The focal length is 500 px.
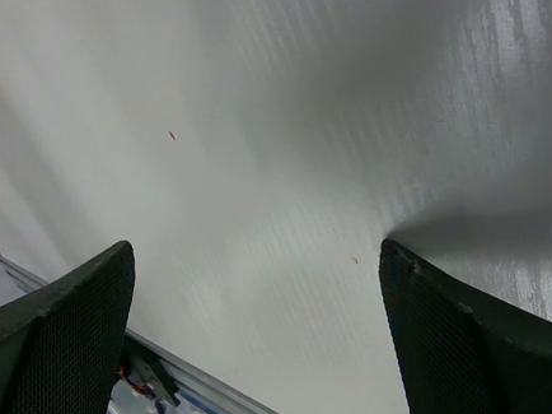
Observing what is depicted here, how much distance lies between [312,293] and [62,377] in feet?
0.38

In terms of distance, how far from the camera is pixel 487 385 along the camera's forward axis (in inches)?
3.15

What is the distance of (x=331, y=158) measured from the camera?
0.14 m

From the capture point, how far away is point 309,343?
0.22 metres

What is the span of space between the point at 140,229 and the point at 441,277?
0.19 meters

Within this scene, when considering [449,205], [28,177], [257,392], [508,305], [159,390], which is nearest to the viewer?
[508,305]

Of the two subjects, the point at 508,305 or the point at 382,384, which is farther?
the point at 382,384

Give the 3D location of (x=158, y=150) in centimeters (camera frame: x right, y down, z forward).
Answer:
(-4.8, -2.3, 20.1)

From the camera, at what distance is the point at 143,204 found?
245mm

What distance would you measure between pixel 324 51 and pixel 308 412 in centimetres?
22.1

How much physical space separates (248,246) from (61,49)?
0.11 meters

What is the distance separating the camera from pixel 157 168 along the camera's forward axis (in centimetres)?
21.2

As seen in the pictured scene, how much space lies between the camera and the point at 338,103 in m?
0.13

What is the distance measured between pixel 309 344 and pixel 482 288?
0.10 meters

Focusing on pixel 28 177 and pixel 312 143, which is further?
pixel 28 177

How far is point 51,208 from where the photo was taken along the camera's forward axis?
354 millimetres

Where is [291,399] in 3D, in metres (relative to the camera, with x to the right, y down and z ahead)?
(0.009, 0.108, 0.285)

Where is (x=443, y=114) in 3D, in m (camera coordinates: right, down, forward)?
(0.037, -0.020, 0.109)

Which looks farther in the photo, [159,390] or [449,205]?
[159,390]

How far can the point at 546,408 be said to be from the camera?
0.06m

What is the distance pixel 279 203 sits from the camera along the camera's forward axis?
17.0 centimetres

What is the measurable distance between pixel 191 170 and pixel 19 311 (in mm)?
109

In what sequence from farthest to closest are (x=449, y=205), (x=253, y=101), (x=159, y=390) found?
(x=159, y=390)
(x=253, y=101)
(x=449, y=205)
